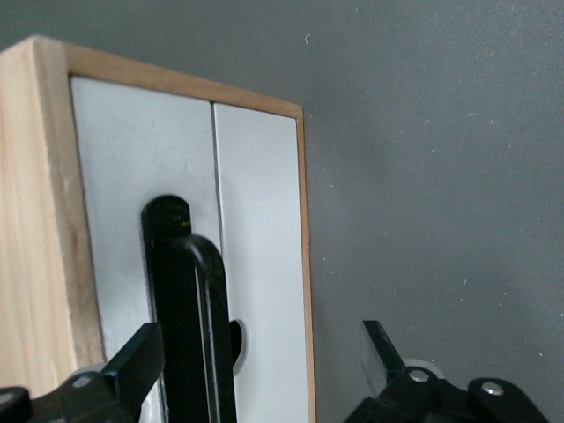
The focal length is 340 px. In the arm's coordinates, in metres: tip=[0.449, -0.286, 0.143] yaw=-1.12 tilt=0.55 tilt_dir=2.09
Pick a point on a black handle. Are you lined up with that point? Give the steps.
Black handle: at (189, 300)
Spot straight below the gripper: (365, 267)
Gap right in the image ~ -0.031 m
Gap up in the image ~ 0.022 m (as if seen from straight overhead; perspective puts the point's pixel below the landing spot)
Image right, in the arm's axes = (cos(yaw), sin(yaw)) = (cos(-1.12), sin(-1.12)) = (0.436, -0.900)
Image up, in the arm's axes = (-sin(yaw), cos(yaw)) = (0.900, 0.436)
Move = gap right * image right + gap up * image up = -0.031 * (0.436, -0.900) + 0.022 * (0.900, 0.436) = (0.006, 0.037) m
Goal = tip + move = (0.449, -0.286) + (0.006, 0.037) = (0.455, -0.249) m
Length of the move = sqrt(0.006**2 + 0.037**2) = 0.037 m
Lined up (within 0.02 m)? 0.037 >= 0.02, so no
